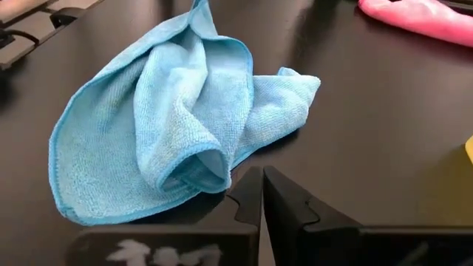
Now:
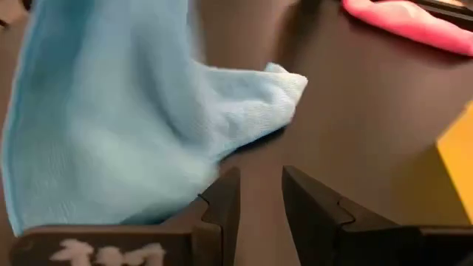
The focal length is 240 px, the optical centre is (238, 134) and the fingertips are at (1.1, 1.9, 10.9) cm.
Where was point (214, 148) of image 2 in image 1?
[233, 151]
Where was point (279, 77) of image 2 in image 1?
[292, 81]
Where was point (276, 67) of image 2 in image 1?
[288, 70]
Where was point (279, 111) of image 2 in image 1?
[292, 113]
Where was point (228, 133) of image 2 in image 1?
[243, 137]
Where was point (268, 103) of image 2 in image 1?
[280, 107]
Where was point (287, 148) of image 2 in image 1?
[302, 150]
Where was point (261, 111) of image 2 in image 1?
[273, 115]
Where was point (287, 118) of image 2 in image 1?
[300, 120]
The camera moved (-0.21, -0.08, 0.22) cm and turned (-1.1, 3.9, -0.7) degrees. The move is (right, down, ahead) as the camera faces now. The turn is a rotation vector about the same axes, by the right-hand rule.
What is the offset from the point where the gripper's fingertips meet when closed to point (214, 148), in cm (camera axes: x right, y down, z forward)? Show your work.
Same point in image 1: (233, 151)
Lens distortion: small
With the camera's turn undone = (233, 151) rotated by (1.1, -3.9, 0.7) degrees = (216, 146)
Shift in x = 216 - 214 = 2 px, too small to triangulate
Depth by eye: about 20.0 cm
Right of the camera = (x - centre x) * depth / focal length = (214 - 238) * 20.0 / 240 = -2.0 cm
Down from the camera = (y - centre y) * depth / focal length = (148 - 134) * 20.0 / 240 = 1.2 cm
Offset = (right, down, depth) - fingertips = (-2.0, 1.2, 20.0) - (1.1, 1.9, 10.9) = (-3.1, -0.7, 9.1) cm
If I closed now, would that point be between the fingertips? no
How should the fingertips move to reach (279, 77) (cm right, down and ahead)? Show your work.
Same point in image 1: (292, 81)
Lens distortion: small
With the camera's turn undone = (292, 81) rotated by (1.1, -3.9, 0.7) degrees = (276, 77)
Shift in x = 276 - 279 = -3 px, too small to triangulate
Depth by eye: about 24.5 cm
Right of the camera: about 4.3 cm
Down from the camera: about -5.7 cm
Offset = (right, down, depth) - fingertips = (4.3, -5.7, 24.5) - (1.1, 1.9, 10.9) = (3.2, -7.6, 13.6) cm
If I closed now, would that point be between the fingertips? no
